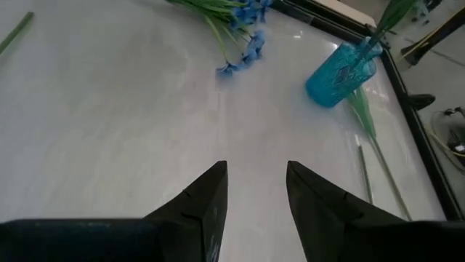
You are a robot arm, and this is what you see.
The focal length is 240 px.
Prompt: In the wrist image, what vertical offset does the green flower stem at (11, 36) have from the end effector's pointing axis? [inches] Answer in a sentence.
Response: In the eye-in-hand camera, the up/down gap between the gripper's aim and the green flower stem at (11, 36) is 2.5 inches up.

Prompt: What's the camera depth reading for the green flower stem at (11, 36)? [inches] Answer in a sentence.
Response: Seen from the camera, the green flower stem at (11, 36) lies at a depth of 9.2 inches.

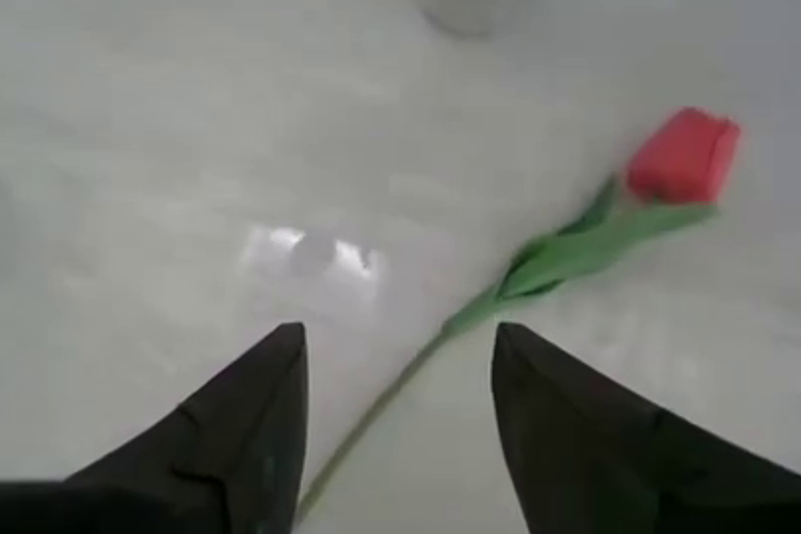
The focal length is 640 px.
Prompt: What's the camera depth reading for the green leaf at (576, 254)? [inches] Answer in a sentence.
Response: Seen from the camera, the green leaf at (576, 254) lies at a depth of 9.8 inches.

